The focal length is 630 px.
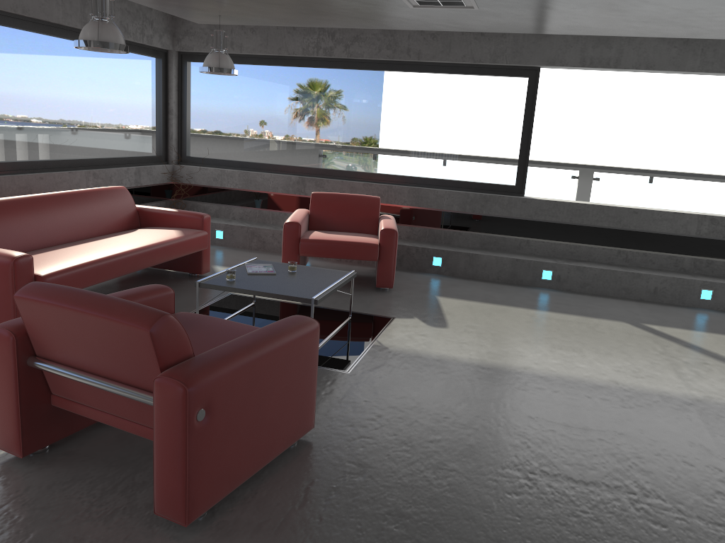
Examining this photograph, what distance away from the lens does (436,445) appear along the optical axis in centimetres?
340

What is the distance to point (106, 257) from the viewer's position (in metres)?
4.93

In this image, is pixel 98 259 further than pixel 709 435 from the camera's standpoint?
Yes

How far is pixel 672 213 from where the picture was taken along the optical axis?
7.02m

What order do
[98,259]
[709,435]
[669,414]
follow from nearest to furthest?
1. [709,435]
2. [669,414]
3. [98,259]

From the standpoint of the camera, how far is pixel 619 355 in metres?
5.05

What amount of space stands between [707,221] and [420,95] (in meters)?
3.58

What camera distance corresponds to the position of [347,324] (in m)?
5.38

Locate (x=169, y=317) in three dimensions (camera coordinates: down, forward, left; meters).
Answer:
(0.18, 2.50, 0.77)

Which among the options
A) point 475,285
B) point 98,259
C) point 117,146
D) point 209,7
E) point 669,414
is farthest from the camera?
point 117,146

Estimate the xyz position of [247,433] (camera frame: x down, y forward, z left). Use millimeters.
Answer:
(719, 2780, 509)

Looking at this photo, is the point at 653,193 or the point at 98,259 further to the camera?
the point at 653,193

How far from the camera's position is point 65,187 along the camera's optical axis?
22.0ft

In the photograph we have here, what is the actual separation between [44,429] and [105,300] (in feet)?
2.95

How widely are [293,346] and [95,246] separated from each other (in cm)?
301

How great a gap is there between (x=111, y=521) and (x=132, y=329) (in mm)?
827

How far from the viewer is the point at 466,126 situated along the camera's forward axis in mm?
7630

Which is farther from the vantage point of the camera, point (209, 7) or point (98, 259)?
point (209, 7)

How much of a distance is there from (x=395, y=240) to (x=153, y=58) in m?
4.28

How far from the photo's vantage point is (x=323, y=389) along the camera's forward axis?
402 centimetres

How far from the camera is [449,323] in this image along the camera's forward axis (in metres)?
5.59

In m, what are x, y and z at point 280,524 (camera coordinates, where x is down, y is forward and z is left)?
(1.07, 2.65, 0.35)

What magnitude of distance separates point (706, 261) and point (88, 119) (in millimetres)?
7148
